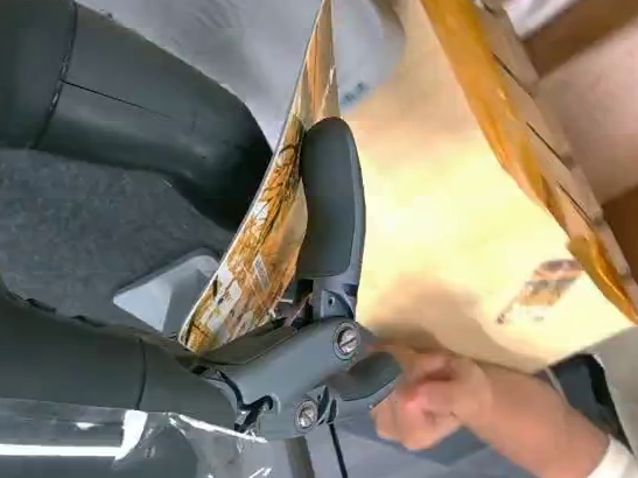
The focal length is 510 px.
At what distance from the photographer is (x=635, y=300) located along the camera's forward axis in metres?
0.179

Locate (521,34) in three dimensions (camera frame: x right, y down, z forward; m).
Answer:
(0.057, -0.058, 0.145)

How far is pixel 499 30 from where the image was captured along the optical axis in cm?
13.4

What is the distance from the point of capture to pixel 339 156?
0.129 meters

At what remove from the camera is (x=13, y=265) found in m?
1.182

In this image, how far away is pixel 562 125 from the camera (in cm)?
19.2

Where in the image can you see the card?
(270, 220)

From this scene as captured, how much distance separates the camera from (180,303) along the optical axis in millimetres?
1311

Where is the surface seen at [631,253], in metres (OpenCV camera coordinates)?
(0.120, 0.006, 0.200)

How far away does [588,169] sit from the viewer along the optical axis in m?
0.202

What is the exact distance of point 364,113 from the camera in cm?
24.2
